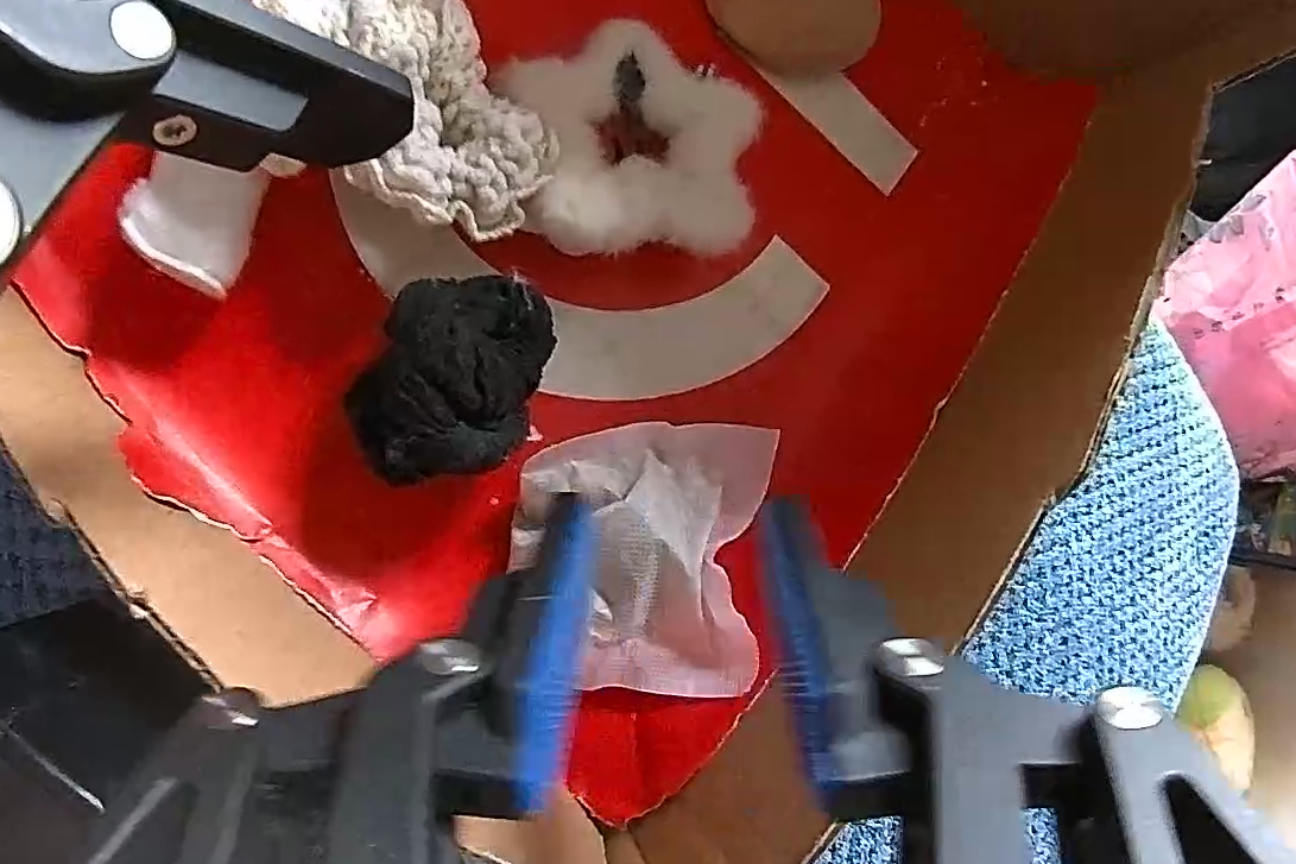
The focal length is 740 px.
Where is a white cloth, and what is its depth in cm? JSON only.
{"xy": [674, 492], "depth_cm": 14.7}
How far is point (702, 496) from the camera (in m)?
0.148
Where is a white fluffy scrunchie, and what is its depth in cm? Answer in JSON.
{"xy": [475, 153], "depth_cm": 13.2}
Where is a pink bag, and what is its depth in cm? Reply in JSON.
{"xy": [1255, 309], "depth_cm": 51.9}
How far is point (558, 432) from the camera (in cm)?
15.6
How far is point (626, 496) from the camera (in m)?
0.145
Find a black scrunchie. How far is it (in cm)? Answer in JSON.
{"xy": [469, 347], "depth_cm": 12.3}
